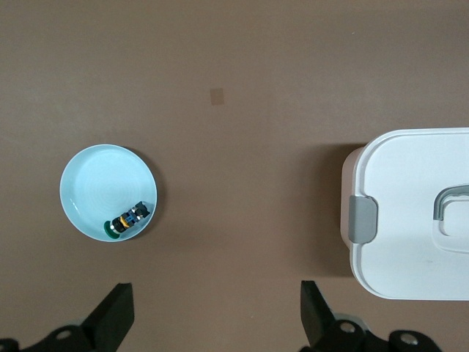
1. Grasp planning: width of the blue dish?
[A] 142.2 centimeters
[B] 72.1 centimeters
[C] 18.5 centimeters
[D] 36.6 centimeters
C
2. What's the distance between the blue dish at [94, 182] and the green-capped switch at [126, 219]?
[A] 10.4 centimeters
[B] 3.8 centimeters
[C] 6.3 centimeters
A
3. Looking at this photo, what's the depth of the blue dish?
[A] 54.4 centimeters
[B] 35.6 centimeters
A
